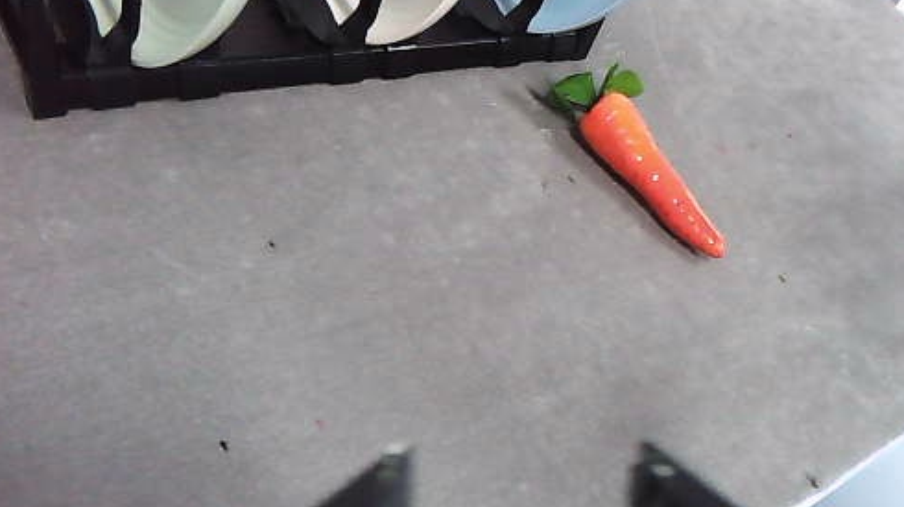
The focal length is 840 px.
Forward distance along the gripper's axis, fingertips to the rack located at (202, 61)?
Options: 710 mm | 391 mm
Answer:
391 mm
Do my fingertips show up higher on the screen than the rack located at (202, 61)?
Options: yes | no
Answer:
no
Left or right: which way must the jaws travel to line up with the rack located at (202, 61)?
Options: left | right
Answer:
left
